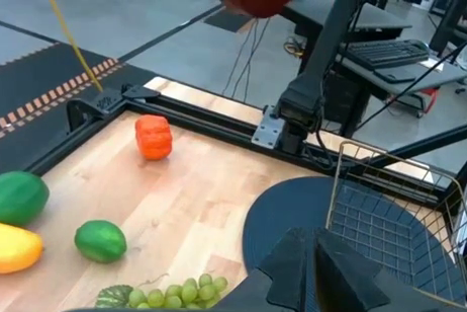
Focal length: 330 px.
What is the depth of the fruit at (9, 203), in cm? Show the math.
Real span ≈ 7.0 cm
Edges: (6, 223), (16, 171)
Apparent span = √((16 − 6)² + (223 − 171)²) = 53 px
Distance from the camera = focal length × real span ÷ apparent span = 330 × 7.0 ÷ 53 = 43.6 cm
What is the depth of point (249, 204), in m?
0.58
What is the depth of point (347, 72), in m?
1.11
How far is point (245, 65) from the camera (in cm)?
304.2
